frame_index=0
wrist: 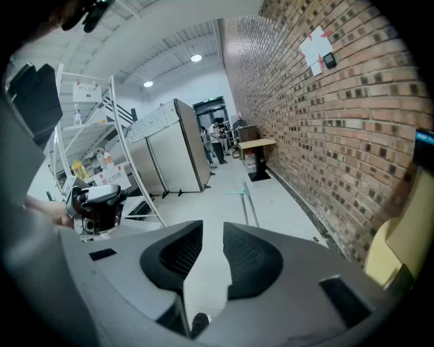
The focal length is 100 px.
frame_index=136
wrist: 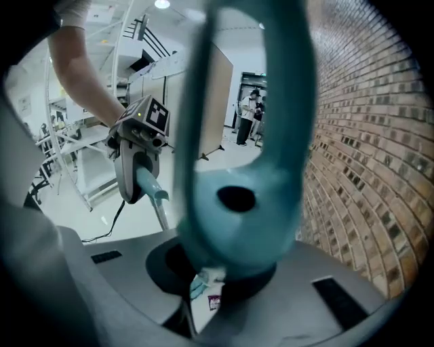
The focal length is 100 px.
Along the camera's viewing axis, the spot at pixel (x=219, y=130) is 2.0 meters out.
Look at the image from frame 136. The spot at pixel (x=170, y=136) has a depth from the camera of 1.9 meters.
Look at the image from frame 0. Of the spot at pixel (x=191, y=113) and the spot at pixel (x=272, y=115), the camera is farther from the spot at pixel (x=191, y=113).
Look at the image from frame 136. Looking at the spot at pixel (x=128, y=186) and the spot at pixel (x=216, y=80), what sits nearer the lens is the spot at pixel (x=128, y=186).
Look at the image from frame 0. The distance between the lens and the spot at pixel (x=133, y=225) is 1.2 meters.
